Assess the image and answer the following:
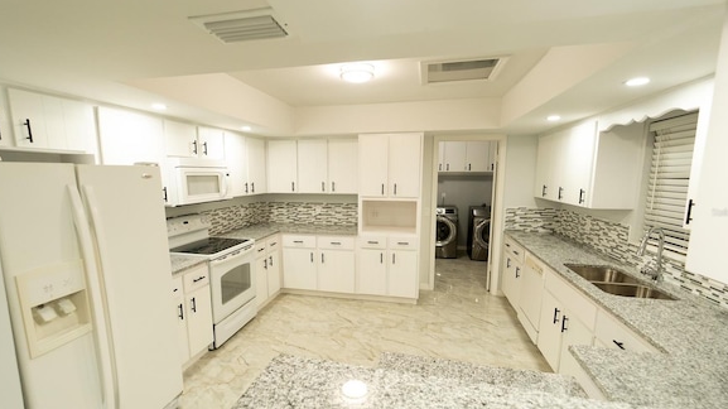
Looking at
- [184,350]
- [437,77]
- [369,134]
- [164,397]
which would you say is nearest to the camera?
[164,397]

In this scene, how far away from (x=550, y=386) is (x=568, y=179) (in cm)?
225

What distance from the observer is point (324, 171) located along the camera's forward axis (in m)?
3.99

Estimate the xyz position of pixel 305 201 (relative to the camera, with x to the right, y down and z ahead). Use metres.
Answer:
(-0.87, -0.04, 4.37)

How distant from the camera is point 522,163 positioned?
3848mm

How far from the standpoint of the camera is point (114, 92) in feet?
6.18

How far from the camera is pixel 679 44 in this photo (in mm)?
1305

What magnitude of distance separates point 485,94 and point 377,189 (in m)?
1.54

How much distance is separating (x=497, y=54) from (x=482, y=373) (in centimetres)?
196

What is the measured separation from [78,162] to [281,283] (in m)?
2.49

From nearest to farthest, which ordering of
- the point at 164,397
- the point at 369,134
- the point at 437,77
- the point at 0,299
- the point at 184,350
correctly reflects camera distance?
the point at 0,299 → the point at 164,397 → the point at 184,350 → the point at 437,77 → the point at 369,134

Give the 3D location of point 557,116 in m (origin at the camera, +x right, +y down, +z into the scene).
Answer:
(1.67, -0.76, 2.72)

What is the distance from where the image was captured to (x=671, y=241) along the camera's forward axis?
216 centimetres

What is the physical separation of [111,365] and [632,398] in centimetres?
219

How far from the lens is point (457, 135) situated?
3.85 metres

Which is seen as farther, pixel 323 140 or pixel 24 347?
pixel 323 140

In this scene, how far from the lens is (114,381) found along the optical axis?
142 cm

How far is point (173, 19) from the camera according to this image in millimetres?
1095

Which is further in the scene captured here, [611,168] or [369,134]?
[369,134]

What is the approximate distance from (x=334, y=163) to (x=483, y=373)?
120 inches

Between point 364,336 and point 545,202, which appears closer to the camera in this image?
point 364,336

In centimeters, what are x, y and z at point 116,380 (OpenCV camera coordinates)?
(-124, 88, 141)

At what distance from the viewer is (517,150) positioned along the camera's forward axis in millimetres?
3842
